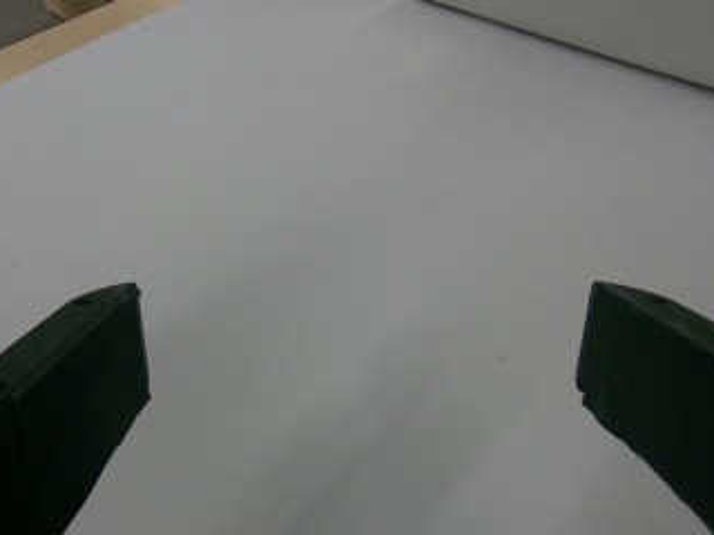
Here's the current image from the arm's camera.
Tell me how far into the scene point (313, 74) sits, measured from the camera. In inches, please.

12.5 in.

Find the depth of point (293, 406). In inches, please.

7.1 in.

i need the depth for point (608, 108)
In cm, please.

29.6 cm.

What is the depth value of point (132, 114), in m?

0.285 m.

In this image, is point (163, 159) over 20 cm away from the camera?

Yes.

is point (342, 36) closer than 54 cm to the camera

Yes.

